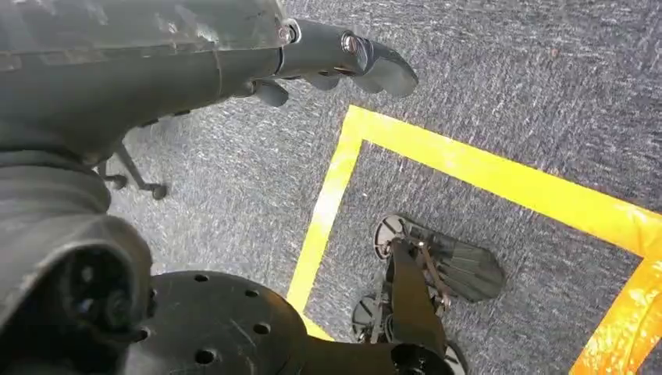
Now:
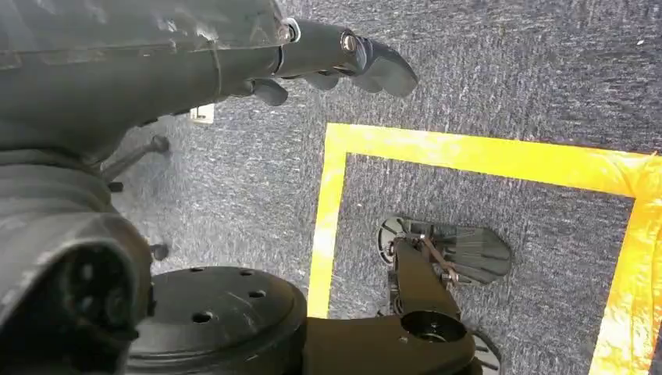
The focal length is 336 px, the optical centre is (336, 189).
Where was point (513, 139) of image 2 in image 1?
[536, 168]
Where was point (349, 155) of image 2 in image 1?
[365, 142]
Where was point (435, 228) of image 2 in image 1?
[435, 237]
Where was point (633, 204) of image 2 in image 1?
[639, 263]
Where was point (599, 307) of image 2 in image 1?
[575, 350]
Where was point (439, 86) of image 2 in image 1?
[474, 95]
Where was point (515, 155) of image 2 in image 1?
[534, 184]
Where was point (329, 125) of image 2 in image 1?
[351, 107]
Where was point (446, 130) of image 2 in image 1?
[469, 142]
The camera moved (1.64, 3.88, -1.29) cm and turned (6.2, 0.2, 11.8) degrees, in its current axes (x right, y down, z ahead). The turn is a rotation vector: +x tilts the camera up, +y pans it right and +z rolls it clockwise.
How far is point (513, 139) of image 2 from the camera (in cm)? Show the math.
In image 1: (536, 168)
Lens distortion: small
With the camera's turn undone = (536, 168) rotated by (-6.2, -0.2, -11.8) degrees = (528, 164)
Parallax in y = 164 - 139 = 25 px
Pixels from centre = 164 - 189 = -25 px
Depth = (focal length × move down - pixels from centre × move ahead) / parallax = (336 × 3.88 - (-25) × (-1.29)) / 25 = (1303.68 - 32.25) / 25 = 1271.43 / 25 = 50.9 cm
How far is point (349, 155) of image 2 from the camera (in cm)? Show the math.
In image 1: (365, 142)
Lens distortion: small
With the camera's turn undone = (365, 142) rotated by (-6.2, -0.2, -11.8) degrees = (357, 174)
Parallax in y = 174 - 155 = 19 px
Pixels from centre = 174 - 189 = -15 px
Depth = (focal length × move down - pixels from centre × move ahead) / parallax = (336 × 3.88 - (-15) × (-1.29)) / 19 = (1303.68 - 19.35) / 19 = 1284.33 / 19 = 67.6 cm
